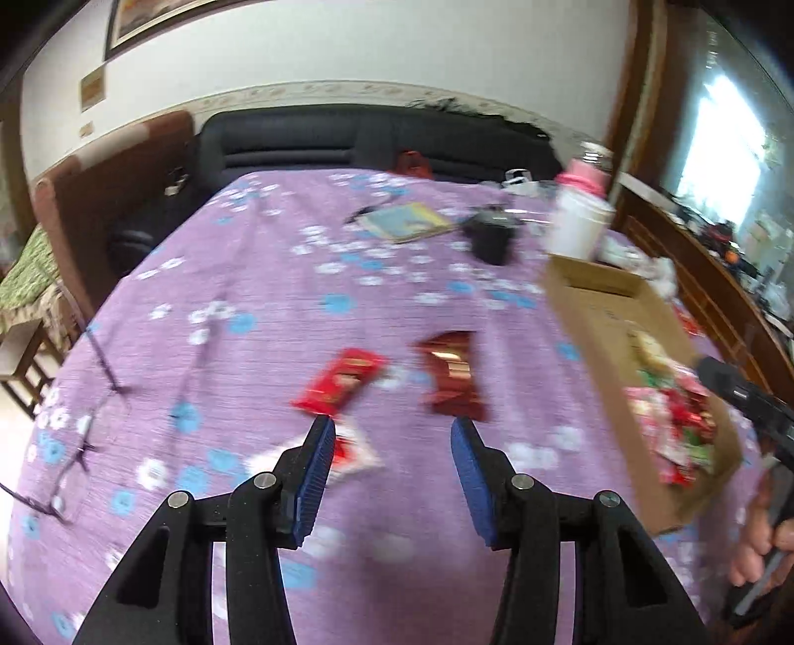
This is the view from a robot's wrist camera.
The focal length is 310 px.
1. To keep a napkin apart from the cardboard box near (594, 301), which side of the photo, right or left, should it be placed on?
left
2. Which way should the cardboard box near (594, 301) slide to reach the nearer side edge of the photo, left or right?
right
